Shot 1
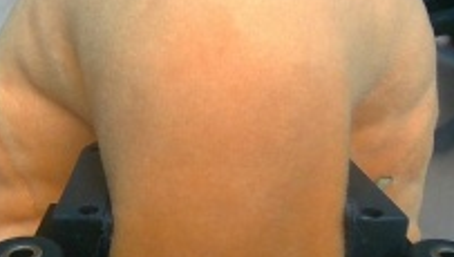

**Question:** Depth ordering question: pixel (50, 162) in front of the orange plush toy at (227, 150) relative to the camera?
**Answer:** no

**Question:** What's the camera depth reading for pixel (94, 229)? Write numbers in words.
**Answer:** seven centimetres

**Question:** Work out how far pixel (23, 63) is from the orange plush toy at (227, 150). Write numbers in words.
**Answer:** five centimetres

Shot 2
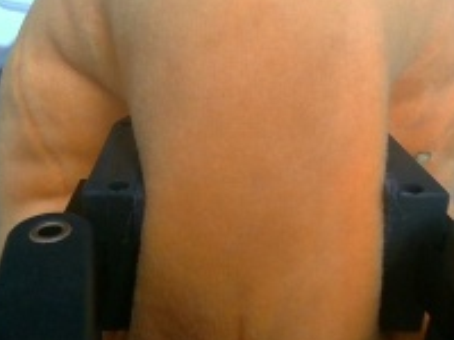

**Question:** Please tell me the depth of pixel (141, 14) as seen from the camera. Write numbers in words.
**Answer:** eight centimetres

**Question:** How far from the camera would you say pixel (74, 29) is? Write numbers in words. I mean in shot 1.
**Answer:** nine centimetres

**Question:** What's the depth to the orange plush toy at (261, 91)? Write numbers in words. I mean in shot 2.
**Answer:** seven centimetres

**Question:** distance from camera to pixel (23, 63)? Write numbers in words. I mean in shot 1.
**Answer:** ten centimetres

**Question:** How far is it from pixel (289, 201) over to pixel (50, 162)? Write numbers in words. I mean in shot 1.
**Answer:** five centimetres

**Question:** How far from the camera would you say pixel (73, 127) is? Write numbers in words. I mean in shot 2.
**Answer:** ten centimetres

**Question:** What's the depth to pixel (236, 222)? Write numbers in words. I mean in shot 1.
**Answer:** seven centimetres

